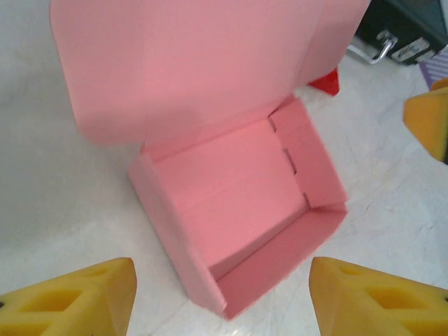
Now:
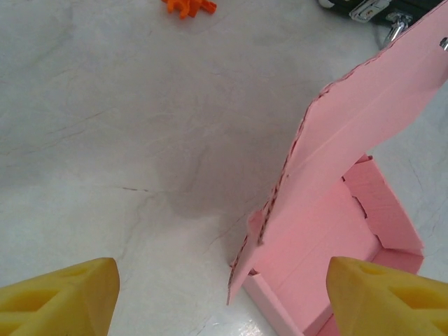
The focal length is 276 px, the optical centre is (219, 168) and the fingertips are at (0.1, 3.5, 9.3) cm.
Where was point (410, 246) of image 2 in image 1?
[335, 201]
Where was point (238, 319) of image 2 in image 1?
[125, 236]
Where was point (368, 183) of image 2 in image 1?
[296, 128]
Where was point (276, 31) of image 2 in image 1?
out of view
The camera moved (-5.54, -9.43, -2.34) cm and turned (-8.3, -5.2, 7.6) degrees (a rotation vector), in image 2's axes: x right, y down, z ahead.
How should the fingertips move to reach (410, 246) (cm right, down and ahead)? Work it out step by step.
Match in image 1: (335, 201)
Lens distortion: small
With the camera's turn undone = (335, 201) rotated by (8.3, 5.2, -7.6) degrees = (366, 144)
Parallax in y = 144 − 246 = -102 px
Pixels from centre = 144 − 168 = -24 px
Depth = (focal length × move down − pixels from centre × move ahead) / parallax = (276 × (-9.43) − (-24) × (-2.34)) / (-102) = (-2602.68 − 56.16) / (-102) = -2658.84 / (-102) = 26.1 cm
Right of the camera ≈ 18.3 cm
Down from the camera ≈ 7.5 cm
Offset = (right, down, depth) − fingertips = (18.3, 7.5, 26.1) − (0.1, 3.5, 9.3) = (18.2, 4.0, 16.8) cm
Between the fingers? no
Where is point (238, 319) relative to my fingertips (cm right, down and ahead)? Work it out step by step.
Match in image 1: (125, 236)
Lens distortion: small
With the camera's turn undone = (125, 236) rotated by (8.3, 5.2, -7.6) degrees = (161, 203)
Parallax in y = 203 − 319 = -116 px
Pixels from centre = 203 − 168 = 35 px
Depth = (focal length × move down − pixels from centre × move ahead) / parallax = (276 × (-9.43) − 35 × (-2.34)) / (-116) = (-2602.68 − (-81.9)) / (-116) = -2520.78 / (-116) = 21.7 cm
Right of the camera = (x − centre x) × depth / focal length = (238 − 219) × 21.7 / 276 = 1.5 cm
Down from the camera = (y − centre y) × depth / focal length = (319 − 168) × 21.7 / 276 = 11.9 cm
Offset = (right, down, depth) − fingertips = (1.5, 11.9, 21.7) − (0.1, 3.5, 9.3) = (1.4, 8.4, 12.4) cm
Between the fingers? no
